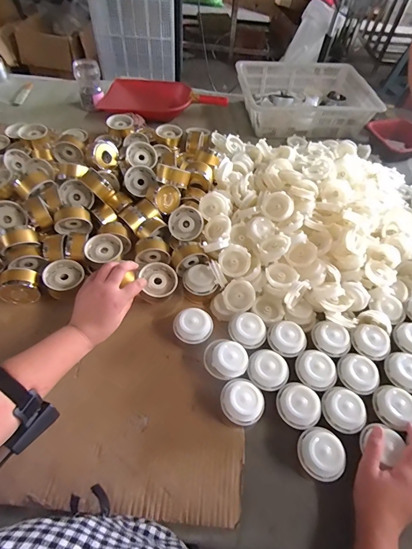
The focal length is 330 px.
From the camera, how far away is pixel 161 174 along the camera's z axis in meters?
0.644

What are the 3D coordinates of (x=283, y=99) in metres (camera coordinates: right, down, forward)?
(0.224, -0.508, 0.951)

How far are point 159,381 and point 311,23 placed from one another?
2361mm

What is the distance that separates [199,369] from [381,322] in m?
0.333

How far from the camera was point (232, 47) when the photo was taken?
8.057 ft

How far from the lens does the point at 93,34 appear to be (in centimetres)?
219.5

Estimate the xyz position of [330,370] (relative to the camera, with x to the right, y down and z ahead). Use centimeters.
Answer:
(19.6, 15.2, 51.7)

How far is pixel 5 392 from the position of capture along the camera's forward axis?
40.1 cm

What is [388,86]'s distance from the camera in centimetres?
215.3

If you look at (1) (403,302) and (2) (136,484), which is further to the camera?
(1) (403,302)

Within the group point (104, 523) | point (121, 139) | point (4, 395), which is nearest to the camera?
point (104, 523)

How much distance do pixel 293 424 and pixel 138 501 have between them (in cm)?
23.7

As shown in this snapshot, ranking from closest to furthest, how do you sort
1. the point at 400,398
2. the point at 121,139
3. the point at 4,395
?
the point at 4,395 → the point at 400,398 → the point at 121,139

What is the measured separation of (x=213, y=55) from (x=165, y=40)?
1.756ft

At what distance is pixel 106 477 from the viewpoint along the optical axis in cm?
44.8

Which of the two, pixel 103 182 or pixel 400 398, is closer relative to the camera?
pixel 400 398

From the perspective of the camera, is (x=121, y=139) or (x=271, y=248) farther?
(x=121, y=139)

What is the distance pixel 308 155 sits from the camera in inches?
31.53

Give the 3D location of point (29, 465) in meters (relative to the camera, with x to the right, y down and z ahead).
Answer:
(-0.240, 0.260, 0.445)

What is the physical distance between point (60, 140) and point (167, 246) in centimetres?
37.3

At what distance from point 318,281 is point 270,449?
289 mm

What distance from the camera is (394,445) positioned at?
46.1 centimetres

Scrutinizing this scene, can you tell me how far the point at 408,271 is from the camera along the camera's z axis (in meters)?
0.654
